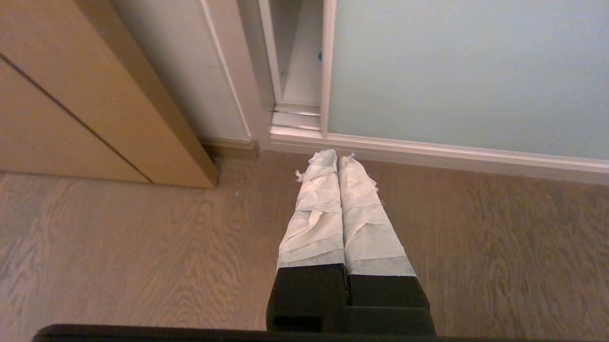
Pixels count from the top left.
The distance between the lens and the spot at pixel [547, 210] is 27.8 in.
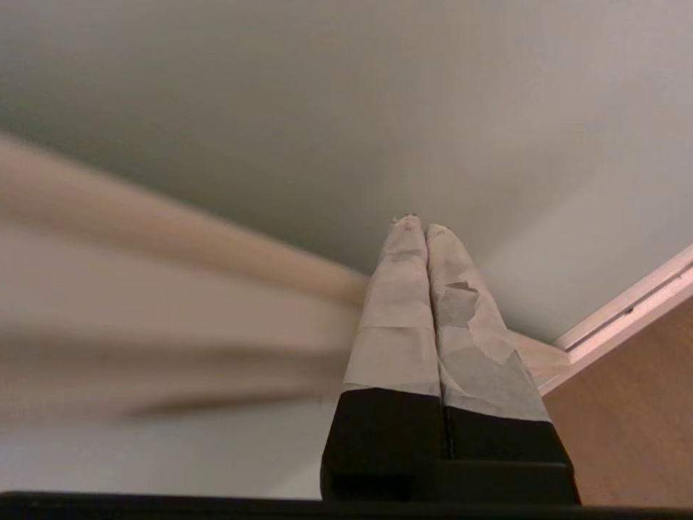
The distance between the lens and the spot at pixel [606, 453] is 26.6 in.
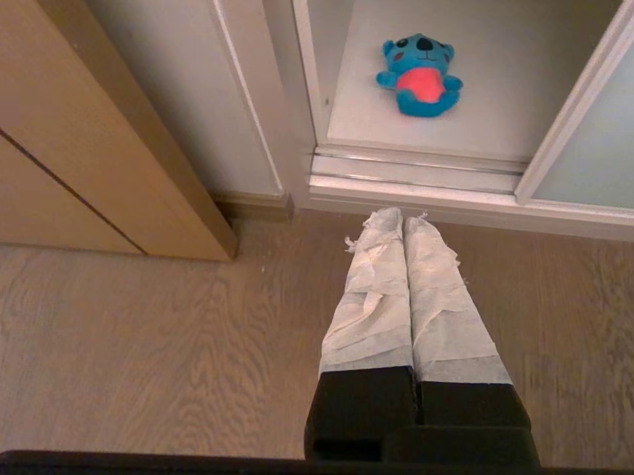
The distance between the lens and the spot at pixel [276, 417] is 26.4 in.
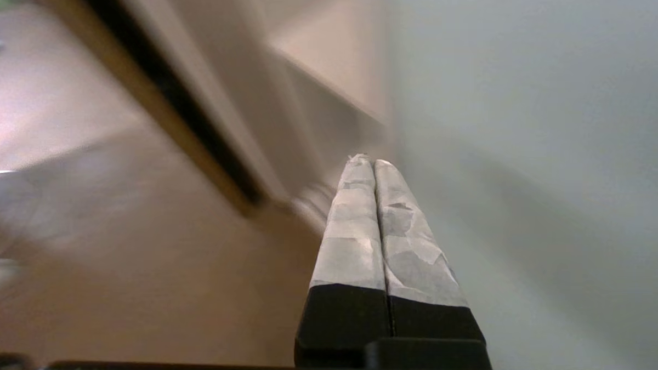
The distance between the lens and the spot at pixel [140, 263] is 44.6 in.
